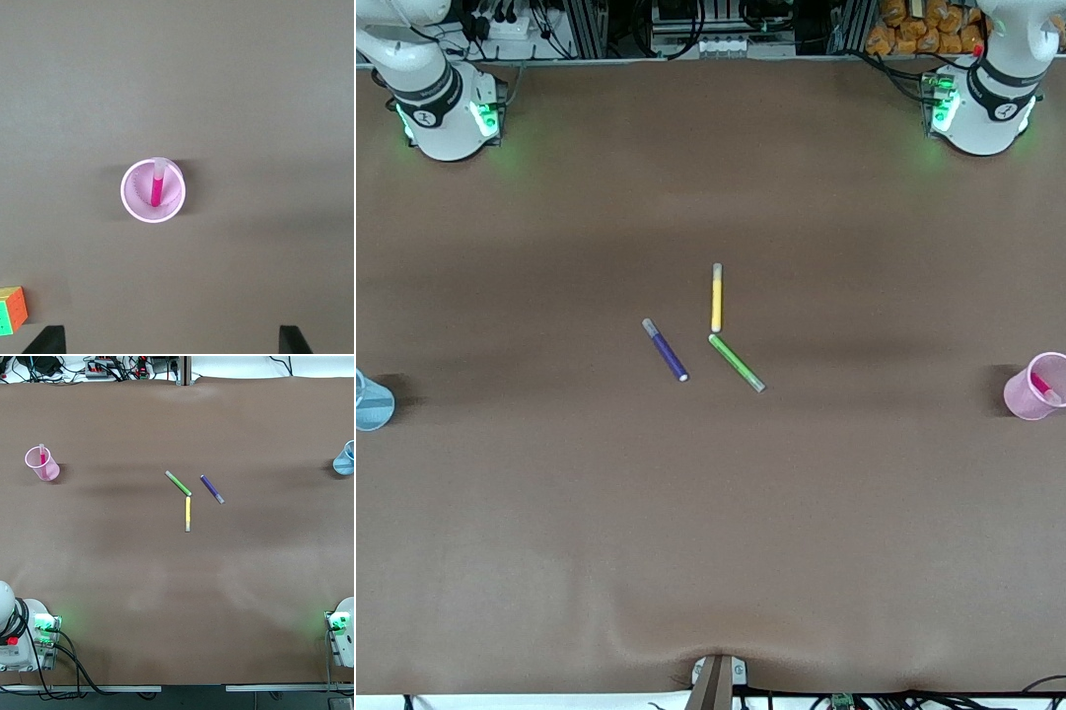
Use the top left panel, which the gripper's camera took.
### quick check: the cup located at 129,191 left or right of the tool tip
Left

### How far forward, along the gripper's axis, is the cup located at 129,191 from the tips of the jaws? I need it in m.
0.395 m

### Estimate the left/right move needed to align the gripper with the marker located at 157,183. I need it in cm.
4.6 cm left

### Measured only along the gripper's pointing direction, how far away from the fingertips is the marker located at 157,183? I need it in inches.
14.9 in

